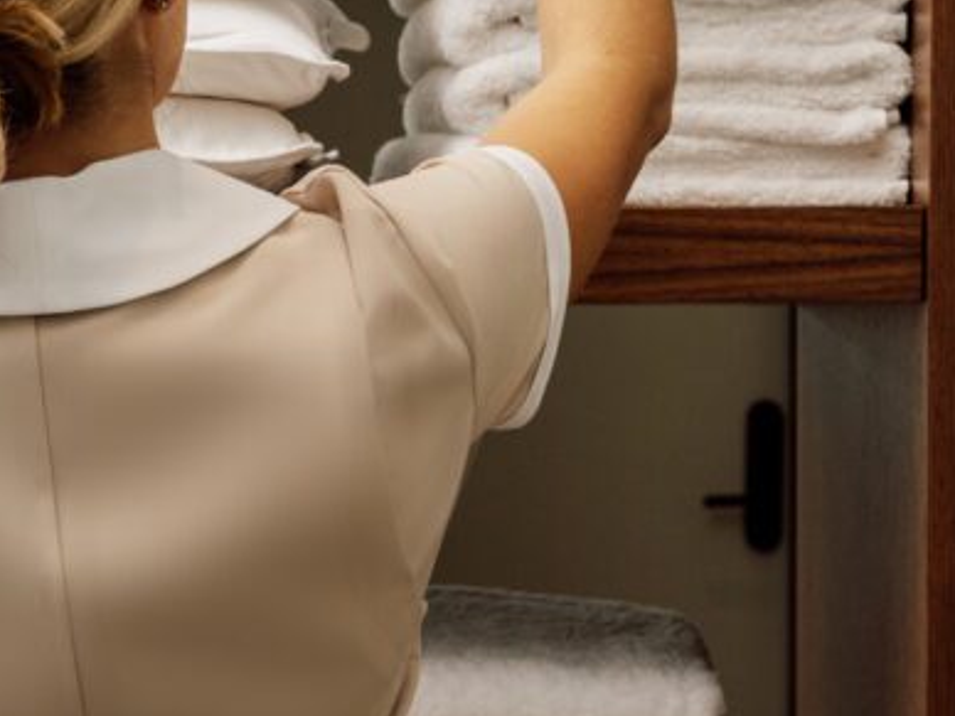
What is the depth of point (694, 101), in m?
1.342
